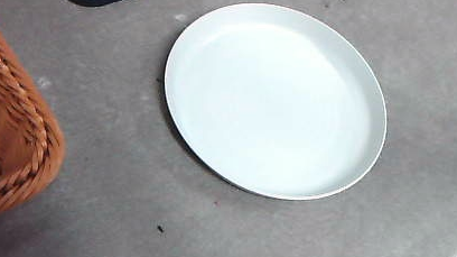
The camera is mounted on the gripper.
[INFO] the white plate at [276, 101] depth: 43 centimeters.
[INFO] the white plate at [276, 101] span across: 19 centimeters.
